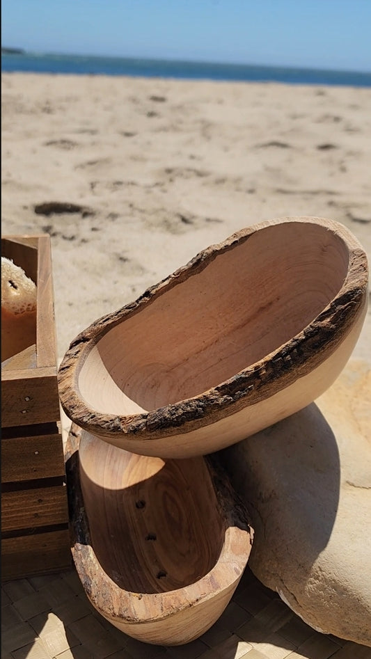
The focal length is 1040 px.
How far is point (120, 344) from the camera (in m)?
0.867
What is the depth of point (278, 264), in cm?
87.8
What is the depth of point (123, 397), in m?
0.861
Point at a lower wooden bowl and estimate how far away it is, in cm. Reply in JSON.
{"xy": [154, 539], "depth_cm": 82.5}
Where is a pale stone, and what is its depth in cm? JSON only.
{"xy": [314, 506], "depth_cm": 78.3}
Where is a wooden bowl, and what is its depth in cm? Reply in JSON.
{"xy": [222, 342], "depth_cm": 90.8}
